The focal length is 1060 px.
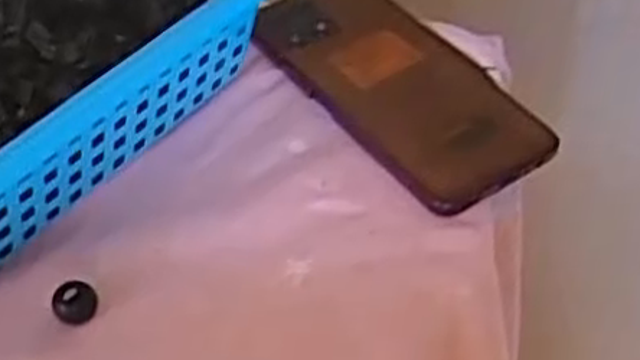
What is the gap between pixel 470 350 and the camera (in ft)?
1.390

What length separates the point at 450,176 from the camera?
484 mm

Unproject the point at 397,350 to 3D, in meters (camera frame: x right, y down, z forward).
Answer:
(0.031, 0.068, 0.422)

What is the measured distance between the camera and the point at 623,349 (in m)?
2.183

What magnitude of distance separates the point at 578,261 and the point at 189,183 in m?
1.727

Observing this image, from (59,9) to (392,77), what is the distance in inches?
6.40

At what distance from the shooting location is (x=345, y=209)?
1.558ft

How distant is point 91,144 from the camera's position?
0.443 m

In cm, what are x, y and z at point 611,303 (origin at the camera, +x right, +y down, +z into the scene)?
(59.2, 25.0, 214.1)

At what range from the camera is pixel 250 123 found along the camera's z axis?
1.670 ft

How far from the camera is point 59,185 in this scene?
0.439 metres

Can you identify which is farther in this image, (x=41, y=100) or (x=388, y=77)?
(x=388, y=77)

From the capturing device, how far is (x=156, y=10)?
1.708 feet

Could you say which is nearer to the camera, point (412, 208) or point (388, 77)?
point (412, 208)

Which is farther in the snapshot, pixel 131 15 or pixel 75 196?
pixel 131 15

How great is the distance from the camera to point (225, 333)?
42.2cm

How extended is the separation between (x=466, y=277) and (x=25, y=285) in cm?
18.3

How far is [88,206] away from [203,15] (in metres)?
0.096

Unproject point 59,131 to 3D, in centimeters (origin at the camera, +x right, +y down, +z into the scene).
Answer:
(-10.1, -1.9, 41.3)

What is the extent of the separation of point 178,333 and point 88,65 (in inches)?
5.19

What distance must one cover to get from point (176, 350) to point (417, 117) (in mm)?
168
